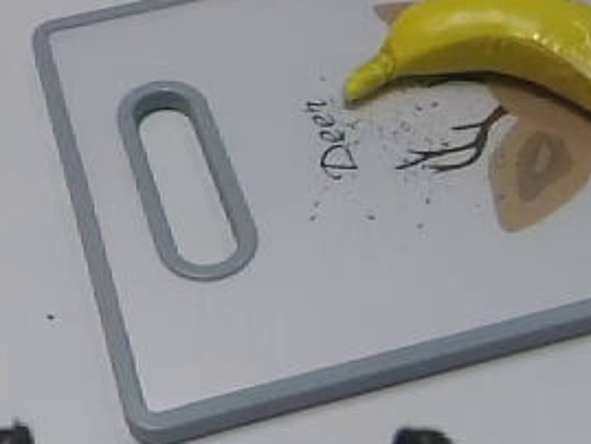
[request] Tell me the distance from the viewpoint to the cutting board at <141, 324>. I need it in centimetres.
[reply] 39.7 centimetres.
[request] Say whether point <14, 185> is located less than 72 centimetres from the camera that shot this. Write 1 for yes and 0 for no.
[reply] 1
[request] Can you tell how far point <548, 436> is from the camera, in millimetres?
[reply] 380 millimetres.
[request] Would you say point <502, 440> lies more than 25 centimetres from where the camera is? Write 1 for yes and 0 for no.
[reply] 1
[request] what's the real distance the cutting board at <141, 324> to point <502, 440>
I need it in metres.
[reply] 0.134 metres.
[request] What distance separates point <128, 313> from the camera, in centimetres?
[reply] 39.9 centimetres.
